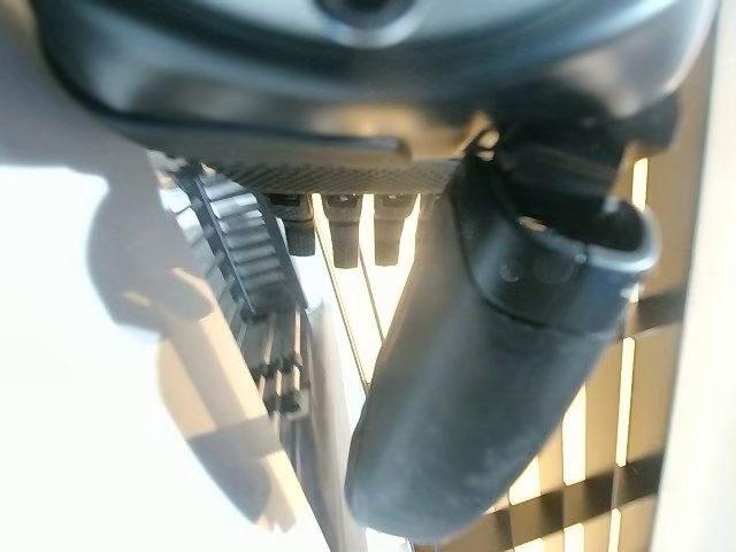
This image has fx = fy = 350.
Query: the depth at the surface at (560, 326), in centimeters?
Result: 4.9cm
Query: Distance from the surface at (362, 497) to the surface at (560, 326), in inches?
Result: 2.5in
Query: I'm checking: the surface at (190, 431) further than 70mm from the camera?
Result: yes
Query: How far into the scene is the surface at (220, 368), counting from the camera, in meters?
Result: 0.106m
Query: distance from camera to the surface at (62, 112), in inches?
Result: 2.9in
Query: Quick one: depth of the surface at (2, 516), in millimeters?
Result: 69mm
